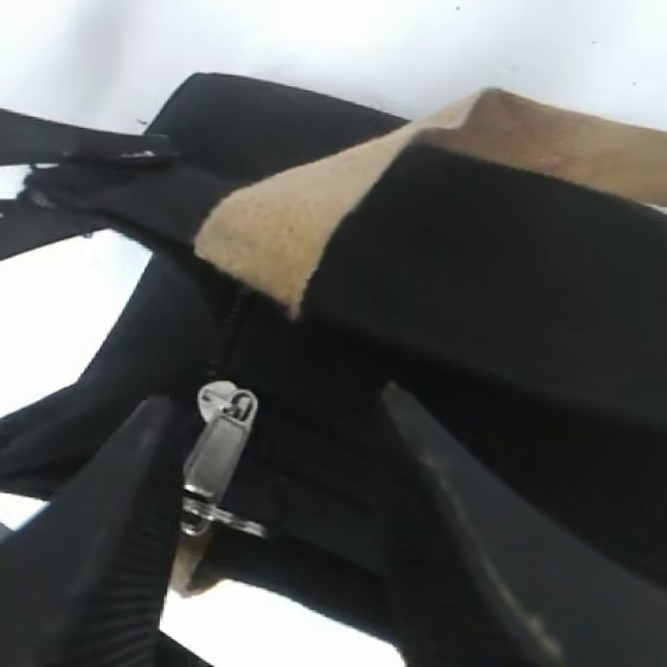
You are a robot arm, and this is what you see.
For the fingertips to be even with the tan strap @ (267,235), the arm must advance 3.2 centimetres.
